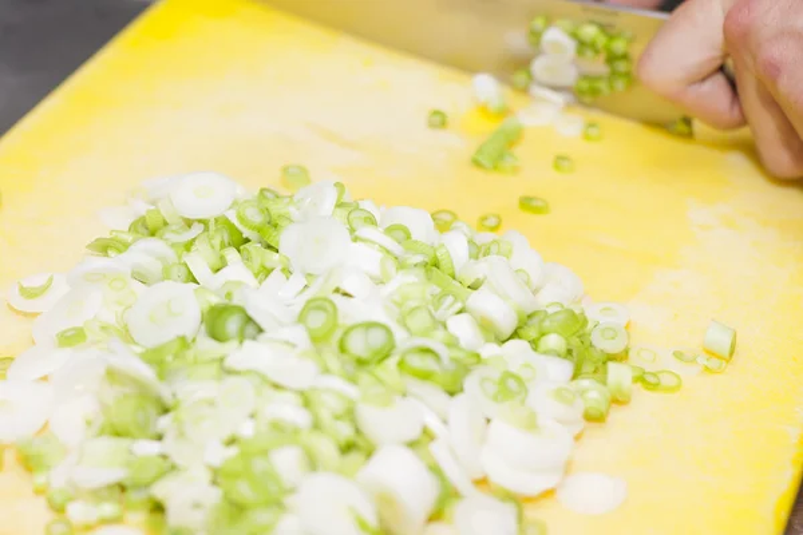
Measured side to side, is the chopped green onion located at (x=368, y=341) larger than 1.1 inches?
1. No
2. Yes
1
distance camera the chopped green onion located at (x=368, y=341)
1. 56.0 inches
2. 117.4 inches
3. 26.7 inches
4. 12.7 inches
4
